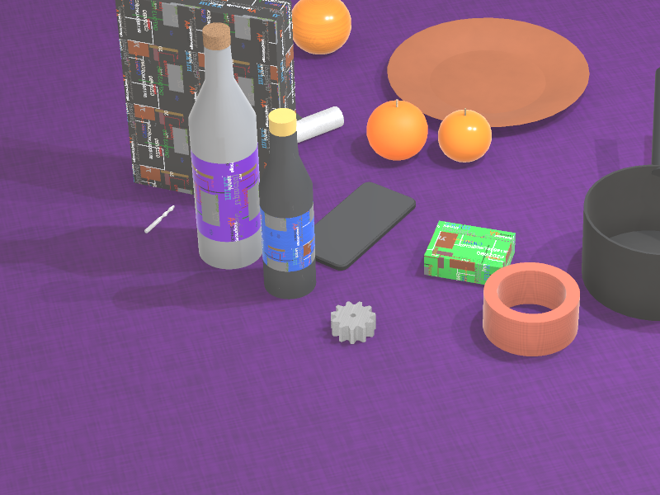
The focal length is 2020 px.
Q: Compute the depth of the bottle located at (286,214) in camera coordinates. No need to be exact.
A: about 7 ft
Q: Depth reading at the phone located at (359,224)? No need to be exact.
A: about 8 ft
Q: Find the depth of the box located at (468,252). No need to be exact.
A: about 8 ft
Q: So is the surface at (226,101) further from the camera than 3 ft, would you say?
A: yes
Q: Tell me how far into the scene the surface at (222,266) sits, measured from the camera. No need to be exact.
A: about 8 ft
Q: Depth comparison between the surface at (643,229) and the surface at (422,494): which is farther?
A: the surface at (643,229)
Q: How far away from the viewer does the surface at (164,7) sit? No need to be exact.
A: about 8 ft
